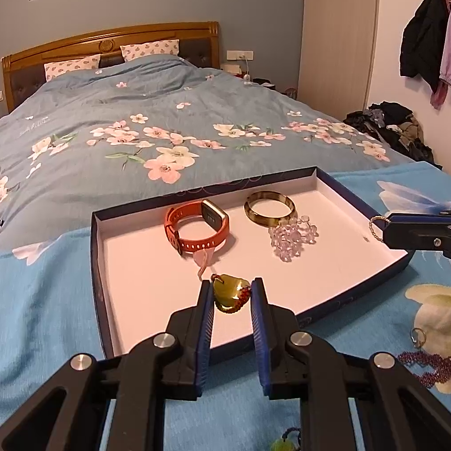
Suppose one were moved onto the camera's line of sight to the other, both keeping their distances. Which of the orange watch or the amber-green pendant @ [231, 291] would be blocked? the orange watch
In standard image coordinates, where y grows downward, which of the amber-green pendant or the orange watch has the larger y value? the amber-green pendant
